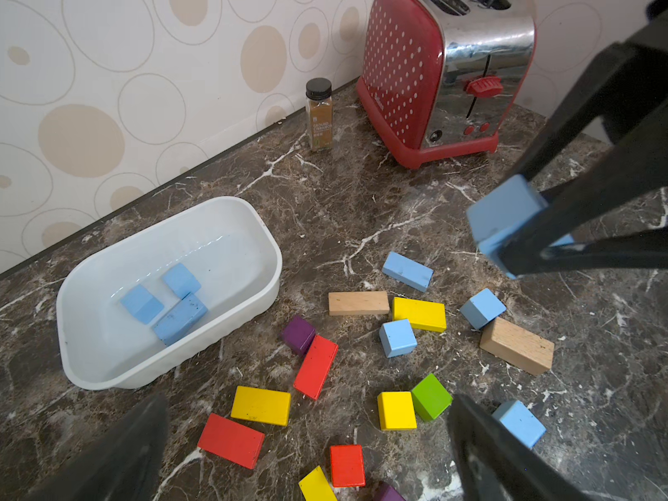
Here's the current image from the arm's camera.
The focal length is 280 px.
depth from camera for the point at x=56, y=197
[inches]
16
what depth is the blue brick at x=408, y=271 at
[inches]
15
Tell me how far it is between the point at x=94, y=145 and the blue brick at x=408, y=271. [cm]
50
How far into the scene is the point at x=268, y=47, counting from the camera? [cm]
52
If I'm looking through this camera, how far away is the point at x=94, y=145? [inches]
16
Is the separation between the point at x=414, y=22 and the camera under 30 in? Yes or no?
Yes
